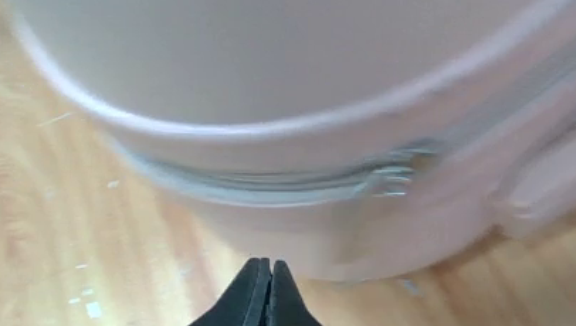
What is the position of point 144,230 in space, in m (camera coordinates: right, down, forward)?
(-0.073, 0.035, 0.310)

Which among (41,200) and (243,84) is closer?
(243,84)

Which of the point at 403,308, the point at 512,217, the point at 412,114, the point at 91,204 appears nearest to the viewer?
the point at 412,114

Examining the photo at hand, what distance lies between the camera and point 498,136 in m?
0.158

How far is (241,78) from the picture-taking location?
0.131 meters

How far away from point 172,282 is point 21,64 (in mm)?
209

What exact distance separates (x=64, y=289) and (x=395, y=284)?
16.6 centimetres

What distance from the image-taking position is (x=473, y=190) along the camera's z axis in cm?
17.8

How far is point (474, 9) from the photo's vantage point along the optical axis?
0.127m

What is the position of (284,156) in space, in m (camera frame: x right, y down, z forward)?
(-0.001, -0.001, 0.149)

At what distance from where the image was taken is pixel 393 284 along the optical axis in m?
0.257

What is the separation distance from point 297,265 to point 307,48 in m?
0.107

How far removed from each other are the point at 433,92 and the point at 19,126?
312mm

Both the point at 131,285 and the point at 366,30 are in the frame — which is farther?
the point at 131,285

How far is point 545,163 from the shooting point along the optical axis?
17.9cm

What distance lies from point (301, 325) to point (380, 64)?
0.196 ft

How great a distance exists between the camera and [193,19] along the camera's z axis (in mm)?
120

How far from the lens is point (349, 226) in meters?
0.177

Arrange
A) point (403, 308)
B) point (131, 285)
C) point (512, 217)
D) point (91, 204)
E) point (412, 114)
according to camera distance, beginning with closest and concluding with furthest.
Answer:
1. point (412, 114)
2. point (512, 217)
3. point (403, 308)
4. point (131, 285)
5. point (91, 204)

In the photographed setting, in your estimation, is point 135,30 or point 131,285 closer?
point 135,30

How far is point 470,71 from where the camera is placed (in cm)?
13.6

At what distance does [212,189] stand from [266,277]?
0.047 m

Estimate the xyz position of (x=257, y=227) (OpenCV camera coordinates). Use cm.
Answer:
(-0.9, 2.0, 18.3)
